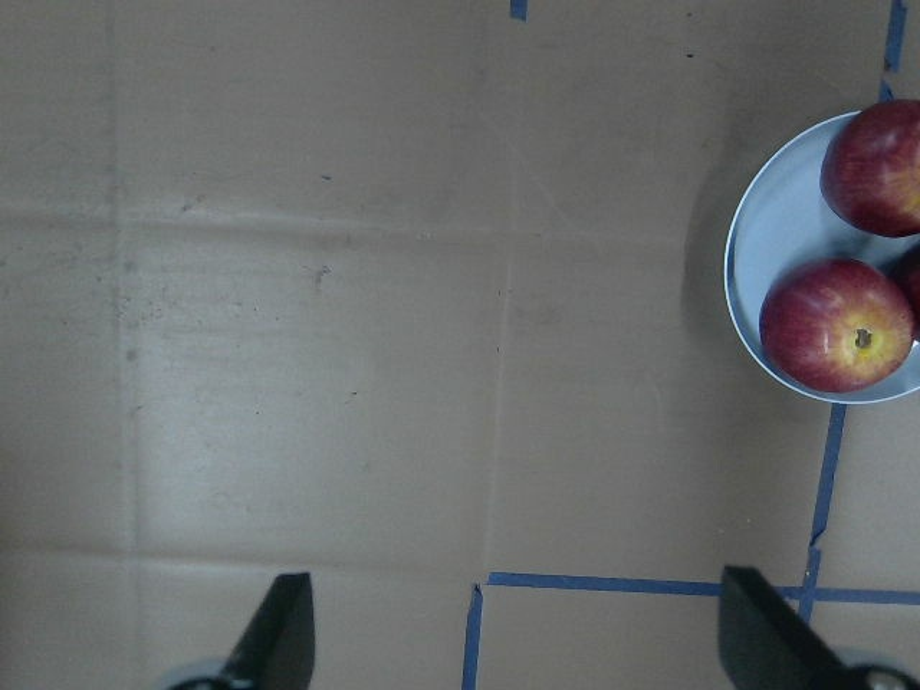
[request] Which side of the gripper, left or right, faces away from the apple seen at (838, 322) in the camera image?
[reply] Left.
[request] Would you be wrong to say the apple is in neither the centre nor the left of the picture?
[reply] No.
